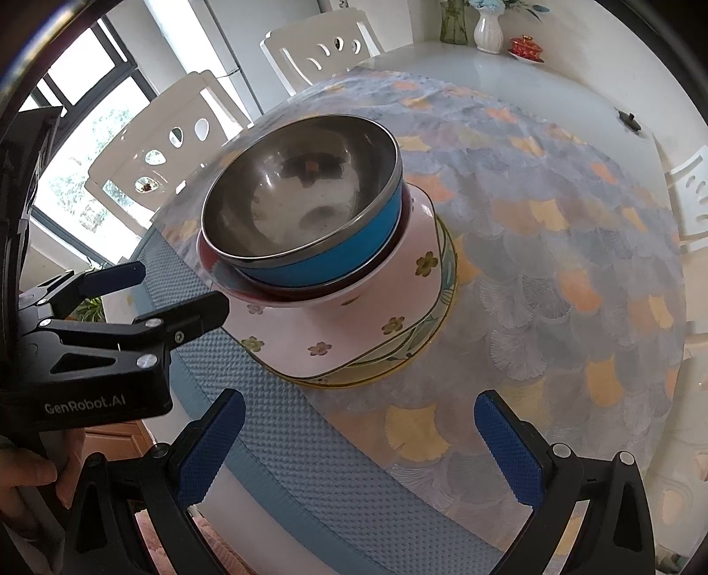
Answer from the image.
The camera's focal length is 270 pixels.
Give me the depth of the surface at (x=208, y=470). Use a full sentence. The camera sees the surface at (x=208, y=470) at a depth of 7.0 cm.
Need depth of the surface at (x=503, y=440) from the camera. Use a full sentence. In camera coordinates, the surface at (x=503, y=440) has a depth of 8.0 cm.
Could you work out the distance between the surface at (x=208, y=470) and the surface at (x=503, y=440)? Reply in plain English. Straight-line distance, the surface at (x=208, y=470) to the surface at (x=503, y=440): 10.3 cm.
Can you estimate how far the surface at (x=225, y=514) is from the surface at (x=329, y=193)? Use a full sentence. As the crow flies, the surface at (x=329, y=193) to the surface at (x=225, y=514) is 29.9 cm.
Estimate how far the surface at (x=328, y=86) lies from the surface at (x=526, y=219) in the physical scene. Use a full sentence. The vector from the surface at (x=526, y=219) to the surface at (x=328, y=86) has a length of 47.6 cm.
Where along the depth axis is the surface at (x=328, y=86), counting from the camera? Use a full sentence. In camera coordinates, the surface at (x=328, y=86) has a depth of 42.5 cm.
